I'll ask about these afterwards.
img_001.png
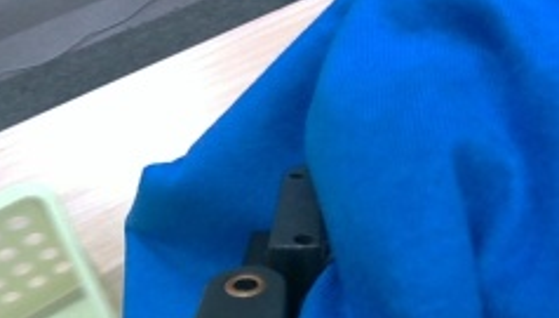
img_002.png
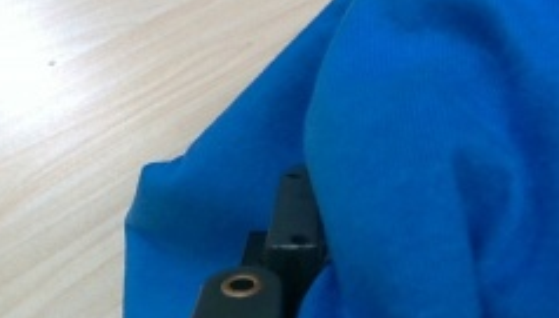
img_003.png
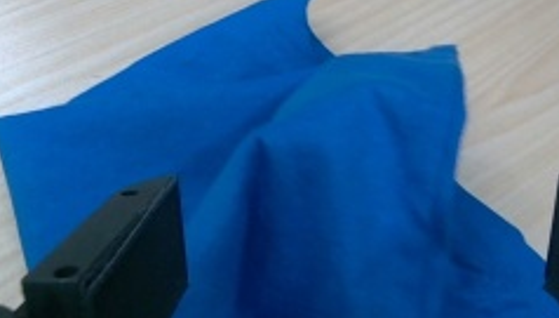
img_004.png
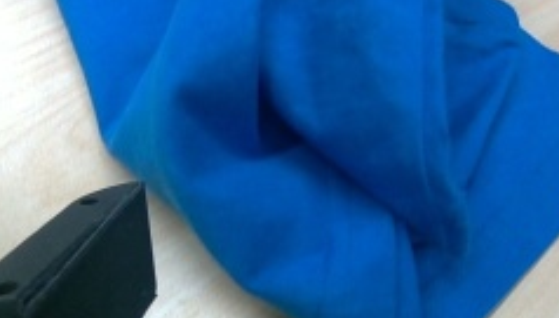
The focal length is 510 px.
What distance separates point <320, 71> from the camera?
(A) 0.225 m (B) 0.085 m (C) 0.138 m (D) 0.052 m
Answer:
(C)
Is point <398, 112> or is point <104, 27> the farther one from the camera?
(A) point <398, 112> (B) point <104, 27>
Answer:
(B)
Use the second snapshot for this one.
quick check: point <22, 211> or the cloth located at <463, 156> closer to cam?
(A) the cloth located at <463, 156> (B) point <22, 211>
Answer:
(A)
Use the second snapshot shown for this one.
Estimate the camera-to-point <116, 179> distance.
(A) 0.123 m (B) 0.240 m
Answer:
(B)
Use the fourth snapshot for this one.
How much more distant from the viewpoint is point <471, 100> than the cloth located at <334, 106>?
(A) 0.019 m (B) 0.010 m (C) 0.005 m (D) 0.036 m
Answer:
(D)
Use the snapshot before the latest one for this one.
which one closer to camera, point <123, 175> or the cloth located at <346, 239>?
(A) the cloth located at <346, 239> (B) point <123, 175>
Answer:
(A)
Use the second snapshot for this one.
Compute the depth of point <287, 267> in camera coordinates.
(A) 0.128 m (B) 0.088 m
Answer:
(B)
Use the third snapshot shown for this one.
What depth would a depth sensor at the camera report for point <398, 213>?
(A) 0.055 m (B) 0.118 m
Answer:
(B)
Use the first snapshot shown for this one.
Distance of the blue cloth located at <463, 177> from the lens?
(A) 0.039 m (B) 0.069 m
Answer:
(B)
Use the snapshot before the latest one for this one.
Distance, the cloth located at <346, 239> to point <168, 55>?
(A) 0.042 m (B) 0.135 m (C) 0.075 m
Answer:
(B)
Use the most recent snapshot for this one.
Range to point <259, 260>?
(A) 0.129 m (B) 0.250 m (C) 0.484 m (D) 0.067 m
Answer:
(A)
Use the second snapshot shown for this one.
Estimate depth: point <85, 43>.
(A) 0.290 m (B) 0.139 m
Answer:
(A)
